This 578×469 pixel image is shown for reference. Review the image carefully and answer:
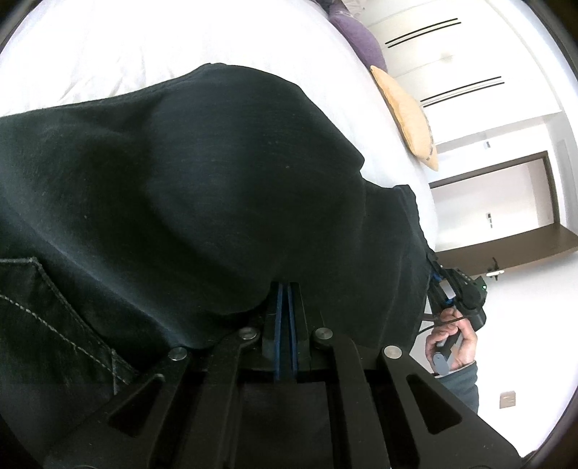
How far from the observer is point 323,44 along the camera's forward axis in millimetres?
407

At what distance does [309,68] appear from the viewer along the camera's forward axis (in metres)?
0.294

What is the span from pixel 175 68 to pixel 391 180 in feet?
1.544

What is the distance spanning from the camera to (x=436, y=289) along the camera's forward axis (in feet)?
1.066

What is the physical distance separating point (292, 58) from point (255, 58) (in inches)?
3.89

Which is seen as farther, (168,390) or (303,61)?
(303,61)

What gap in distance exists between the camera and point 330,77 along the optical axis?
0.352m

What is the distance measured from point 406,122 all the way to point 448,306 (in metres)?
0.678

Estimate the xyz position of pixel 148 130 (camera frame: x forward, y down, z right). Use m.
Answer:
(0.094, -0.054, -0.071)

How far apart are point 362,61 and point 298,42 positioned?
2.262ft

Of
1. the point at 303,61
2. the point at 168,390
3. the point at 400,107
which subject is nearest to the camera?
the point at 168,390

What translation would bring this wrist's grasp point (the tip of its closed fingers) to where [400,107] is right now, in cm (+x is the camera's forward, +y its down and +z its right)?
(54.2, -51.1, 44.7)

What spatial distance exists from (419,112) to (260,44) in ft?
2.760

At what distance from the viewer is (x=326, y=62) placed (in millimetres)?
369

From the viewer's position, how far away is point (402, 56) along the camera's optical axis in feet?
5.813

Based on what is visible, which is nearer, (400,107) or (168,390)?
(168,390)

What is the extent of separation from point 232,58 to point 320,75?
21.1cm

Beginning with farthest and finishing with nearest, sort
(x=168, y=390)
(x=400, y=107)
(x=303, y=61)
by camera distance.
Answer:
(x=400, y=107) > (x=303, y=61) > (x=168, y=390)

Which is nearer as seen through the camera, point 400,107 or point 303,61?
point 303,61

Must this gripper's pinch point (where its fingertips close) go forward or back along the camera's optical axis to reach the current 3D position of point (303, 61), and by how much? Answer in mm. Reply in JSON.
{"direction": "forward", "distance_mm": 155}

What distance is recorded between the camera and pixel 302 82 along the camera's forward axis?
26.2cm

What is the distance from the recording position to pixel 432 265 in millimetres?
336

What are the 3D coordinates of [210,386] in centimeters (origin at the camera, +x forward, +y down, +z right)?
(5.1, 4.5, -2.1)

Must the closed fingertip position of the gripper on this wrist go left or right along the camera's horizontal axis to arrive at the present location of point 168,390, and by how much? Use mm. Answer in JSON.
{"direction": "left", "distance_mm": 34}

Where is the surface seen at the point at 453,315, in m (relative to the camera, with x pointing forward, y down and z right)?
(0.271, 0.136, 0.280)

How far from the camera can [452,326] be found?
25.5 cm
